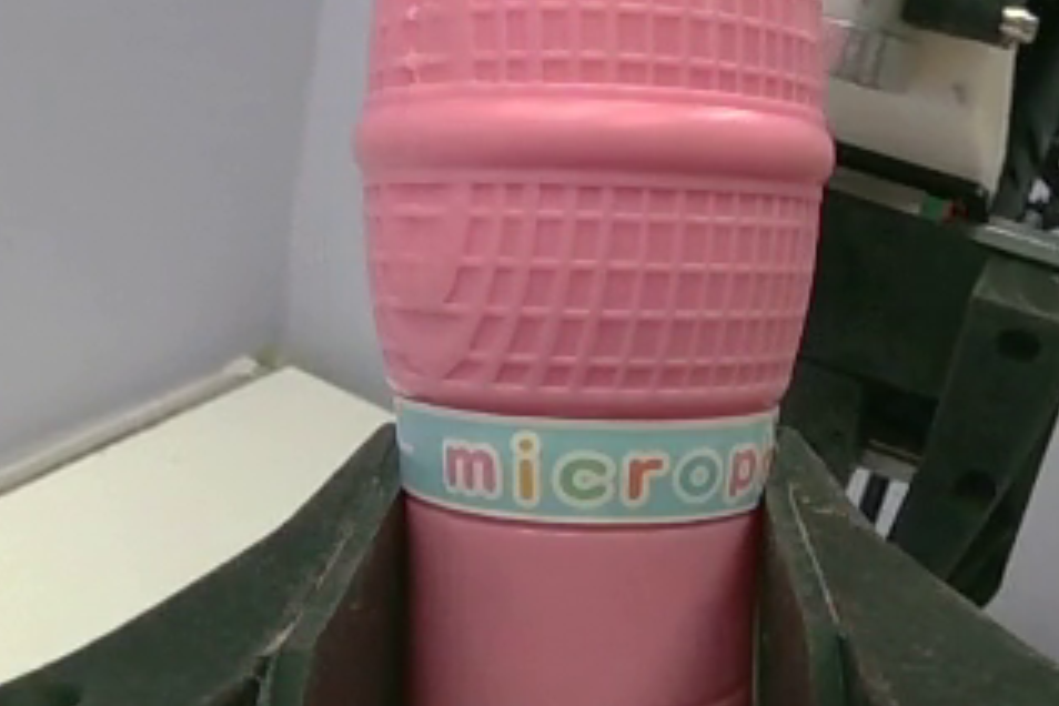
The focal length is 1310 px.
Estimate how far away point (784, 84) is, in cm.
11.4
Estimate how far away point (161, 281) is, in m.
0.863
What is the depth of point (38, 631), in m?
0.658
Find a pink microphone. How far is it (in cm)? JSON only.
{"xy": [594, 151], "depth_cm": 10.4}
